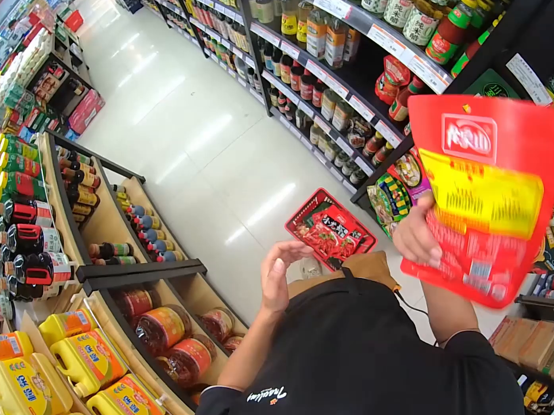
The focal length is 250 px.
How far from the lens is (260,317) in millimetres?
402

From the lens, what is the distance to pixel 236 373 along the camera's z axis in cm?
37.2

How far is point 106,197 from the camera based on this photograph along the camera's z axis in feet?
3.088

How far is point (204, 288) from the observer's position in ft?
4.136

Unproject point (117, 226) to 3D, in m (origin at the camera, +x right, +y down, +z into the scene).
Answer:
(-0.703, 0.079, 0.911)

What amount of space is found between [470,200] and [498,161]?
4.9 centimetres

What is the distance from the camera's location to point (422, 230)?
241 millimetres

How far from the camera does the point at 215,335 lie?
3.025ft

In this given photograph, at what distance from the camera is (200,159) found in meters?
1.541

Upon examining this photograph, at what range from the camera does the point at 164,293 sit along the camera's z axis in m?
0.879

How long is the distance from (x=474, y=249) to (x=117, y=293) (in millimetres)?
892

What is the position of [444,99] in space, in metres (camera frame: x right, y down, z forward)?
(0.144, -0.097, 0.163)

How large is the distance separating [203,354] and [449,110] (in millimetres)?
897

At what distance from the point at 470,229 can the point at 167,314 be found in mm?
877

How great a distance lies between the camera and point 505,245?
0.149m

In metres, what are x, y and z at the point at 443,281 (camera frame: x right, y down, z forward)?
(0.215, 0.096, 0.254)

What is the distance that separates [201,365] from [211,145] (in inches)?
51.66

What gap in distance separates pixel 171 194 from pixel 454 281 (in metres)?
1.593
